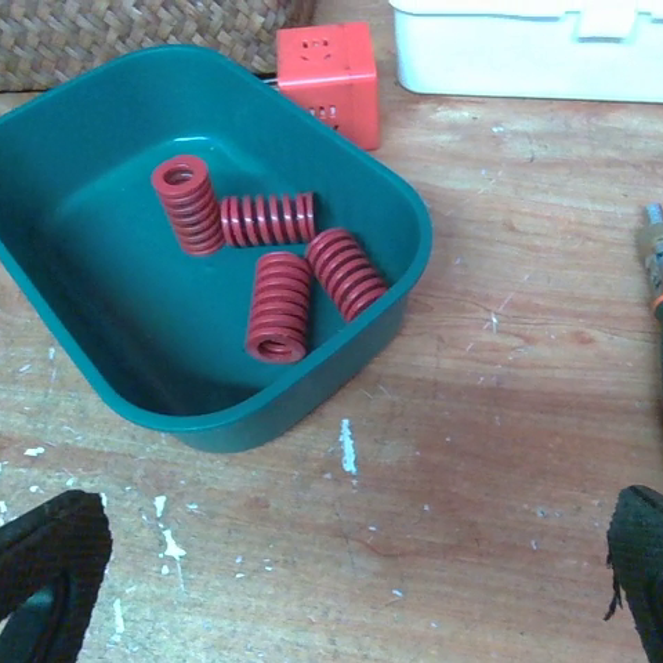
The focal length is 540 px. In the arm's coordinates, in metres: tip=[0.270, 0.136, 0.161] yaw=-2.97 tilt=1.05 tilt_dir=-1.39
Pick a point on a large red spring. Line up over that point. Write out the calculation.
Large red spring: at (181, 180)
Spot straight below the gripper: (374, 606)
Gap right in the picture ≈ -0.101 m
Gap up in the picture ≈ 0.205 m
Picture right, in the arm's axes = (cos(yaw), sin(yaw)) = (cos(-2.97), sin(-2.97)) = (-0.985, -0.171)
Picture up, in the arm's axes = (-sin(yaw), cos(yaw)) = (0.171, -0.985)
Move = gap right × picture right + gap up × picture up = -0.101 × (-0.985, -0.171) + 0.205 × (0.171, -0.985) = (0.135, -0.185) m
Target = tip + move = (0.270, 0.136) + (0.135, -0.185) = (0.405, -0.049) m
Distance to move = √(0.135² + (-0.185)²) = 0.229 m
Lined up before moving (within 0.02 m)? 0.229 ≥ 0.02, so no
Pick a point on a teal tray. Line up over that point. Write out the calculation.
Teal tray: at (147, 316)
Spot straight below the gripper: (374, 606)
Gap right in the picture ≈ -0.124 m
Gap up in the picture ≈ 0.143 m
Picture right, in the arm's axes = (cos(yaw), sin(yaw)) = (cos(-2.97), sin(-2.97)) = (-0.985, -0.171)
Picture up, in the arm's axes = (-sin(yaw), cos(yaw)) = (0.171, -0.985)
Move = gap right × picture right + gap up × picture up = -0.124 × (-0.985, -0.171) + 0.143 × (0.171, -0.985) = (0.147, -0.120) m
Target = tip + move = (0.270, 0.136) + (0.147, -0.120) = (0.417, 0.016) m
Distance to move = √(0.147² + (-0.120)²) = 0.190 m
Lined up before moving (within 0.02 m)? 0.190 ≥ 0.02, so no
